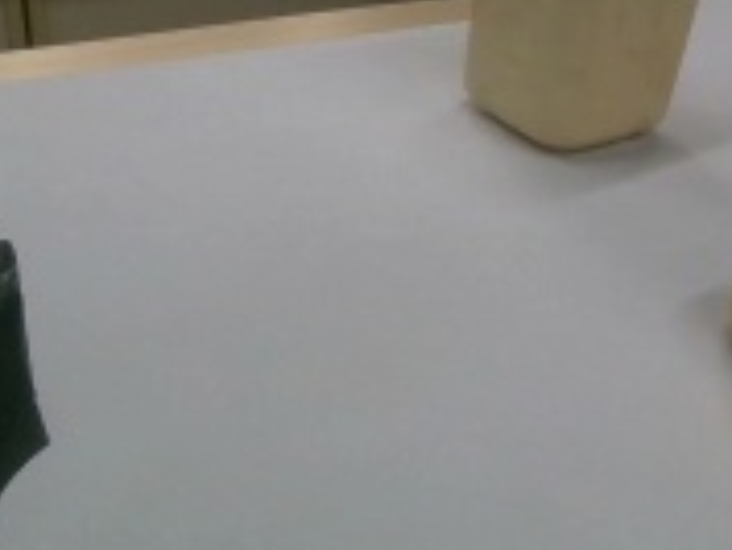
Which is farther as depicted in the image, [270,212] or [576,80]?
[576,80]

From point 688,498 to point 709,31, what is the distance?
16.75 inches

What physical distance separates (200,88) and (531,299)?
21.3 centimetres

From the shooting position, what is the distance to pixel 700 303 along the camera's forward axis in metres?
0.321

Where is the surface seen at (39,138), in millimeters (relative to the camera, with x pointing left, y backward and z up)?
(141, -383, 59)

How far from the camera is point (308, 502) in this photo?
9.20 inches

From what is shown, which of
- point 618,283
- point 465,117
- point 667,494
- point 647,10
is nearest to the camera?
point 667,494

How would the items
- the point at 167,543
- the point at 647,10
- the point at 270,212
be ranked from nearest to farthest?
the point at 167,543 < the point at 270,212 < the point at 647,10

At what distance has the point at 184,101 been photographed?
42.6cm

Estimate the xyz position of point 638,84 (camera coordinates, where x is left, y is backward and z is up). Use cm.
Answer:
(-12.3, -40.1, 8.6)

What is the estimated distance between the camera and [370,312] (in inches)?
11.85

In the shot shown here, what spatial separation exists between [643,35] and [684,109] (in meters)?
0.099

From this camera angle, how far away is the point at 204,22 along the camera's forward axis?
66.03 inches

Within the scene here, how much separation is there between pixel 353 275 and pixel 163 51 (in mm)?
280

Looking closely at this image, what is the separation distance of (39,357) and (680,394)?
0.641 feet

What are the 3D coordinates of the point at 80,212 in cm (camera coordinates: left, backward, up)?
(10.8, -33.8, 2.4)

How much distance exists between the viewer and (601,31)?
37.0cm

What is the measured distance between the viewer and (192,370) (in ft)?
0.890

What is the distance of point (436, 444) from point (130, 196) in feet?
0.549

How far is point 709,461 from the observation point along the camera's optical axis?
257mm

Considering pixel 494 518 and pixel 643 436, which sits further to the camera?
pixel 643 436

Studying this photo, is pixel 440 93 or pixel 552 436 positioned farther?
pixel 440 93

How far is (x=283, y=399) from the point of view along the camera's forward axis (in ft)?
0.867
